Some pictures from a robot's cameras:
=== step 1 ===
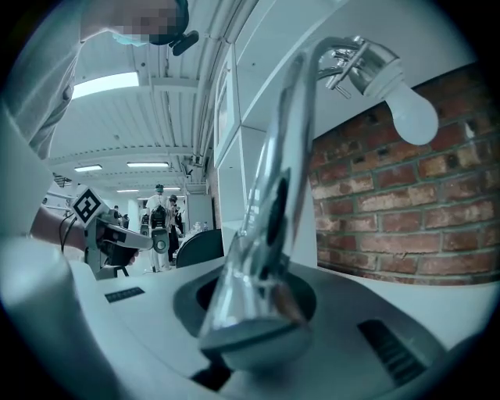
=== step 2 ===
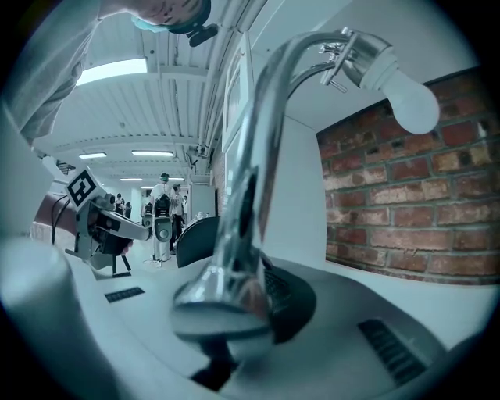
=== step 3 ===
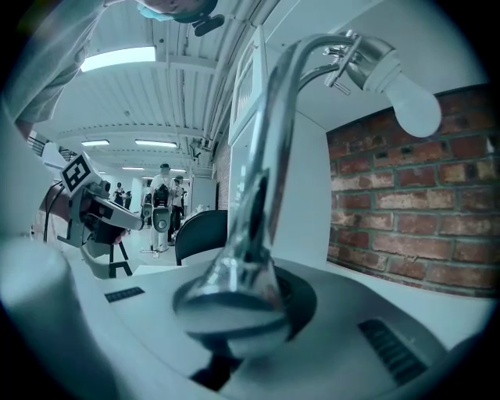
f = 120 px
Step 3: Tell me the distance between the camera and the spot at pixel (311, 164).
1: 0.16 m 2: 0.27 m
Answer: 2
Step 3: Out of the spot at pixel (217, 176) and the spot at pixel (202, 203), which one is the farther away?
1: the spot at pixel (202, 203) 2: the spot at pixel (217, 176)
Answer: 2
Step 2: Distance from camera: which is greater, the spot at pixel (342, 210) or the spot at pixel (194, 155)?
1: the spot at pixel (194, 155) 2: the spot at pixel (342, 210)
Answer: 1
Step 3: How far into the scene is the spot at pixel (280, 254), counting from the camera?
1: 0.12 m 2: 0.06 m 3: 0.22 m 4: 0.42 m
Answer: 3
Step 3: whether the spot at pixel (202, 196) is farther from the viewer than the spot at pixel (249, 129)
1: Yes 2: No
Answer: 1
